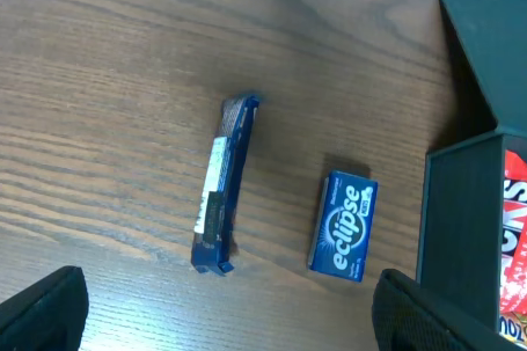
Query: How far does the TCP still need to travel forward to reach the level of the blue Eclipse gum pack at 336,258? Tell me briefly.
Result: Approx. 14.2 cm.
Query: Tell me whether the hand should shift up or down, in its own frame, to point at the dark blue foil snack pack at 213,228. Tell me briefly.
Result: It's down.
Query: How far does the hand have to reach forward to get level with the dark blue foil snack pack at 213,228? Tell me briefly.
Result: Still 14.7 cm.
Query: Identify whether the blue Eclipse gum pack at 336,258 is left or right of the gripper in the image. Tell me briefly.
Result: Should be right.
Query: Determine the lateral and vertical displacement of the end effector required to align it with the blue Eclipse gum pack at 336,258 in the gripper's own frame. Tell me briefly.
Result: Shift 8.0 cm right and 11.6 cm down.
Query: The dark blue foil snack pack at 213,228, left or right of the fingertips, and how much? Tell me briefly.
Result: That's 0.9 cm left.
